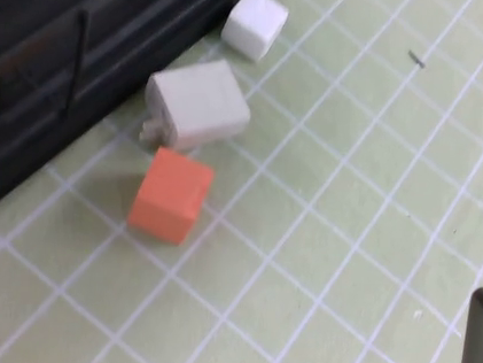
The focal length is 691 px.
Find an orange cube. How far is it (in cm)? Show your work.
Location: (171, 196)
Edge pixels: (153, 234), (188, 157)
Size in pixels = sqrt((188 - 153)**2 + (234 - 157)**2) = 85 px
Real size ~ 5.1 cm
Distance from the camera = focal length * real size / size in pixels = 691 * 5.1 / 85 = 41.5 cm
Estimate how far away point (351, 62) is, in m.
0.53
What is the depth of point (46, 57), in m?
0.42
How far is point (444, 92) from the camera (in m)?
0.55
